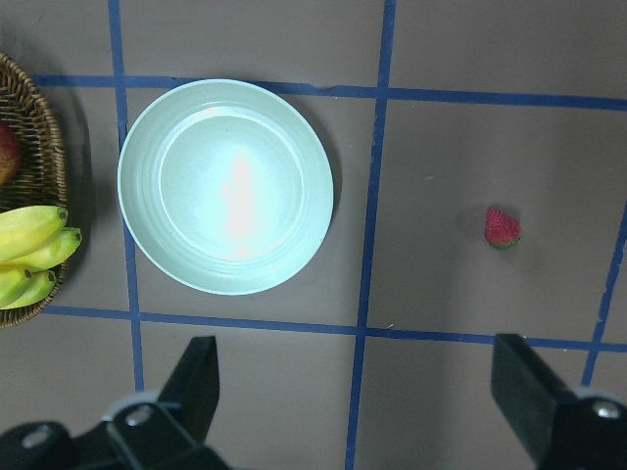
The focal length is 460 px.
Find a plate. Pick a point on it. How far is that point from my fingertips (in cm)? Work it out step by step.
Where the fingertips would meet: pixel (354, 344), depth ≈ 15.9 cm
Plate: pixel (225, 181), depth ≈ 43.0 cm
Forward = object depth - fingertip depth = 43.0 - 15.9 = 27.1 cm
Right of the fingertips ≈ -10.1 cm
Down from the fingertips ≈ -8.7 cm
Total distance = √(forward² + right² + down²) = √(27.1² + (-10.1)² + (-8.7)²) = 30.2 cm
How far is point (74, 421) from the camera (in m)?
0.53
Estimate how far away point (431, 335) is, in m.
0.47
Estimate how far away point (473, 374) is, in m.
0.48
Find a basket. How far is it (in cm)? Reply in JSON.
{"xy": [37, 183], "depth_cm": 43.6}
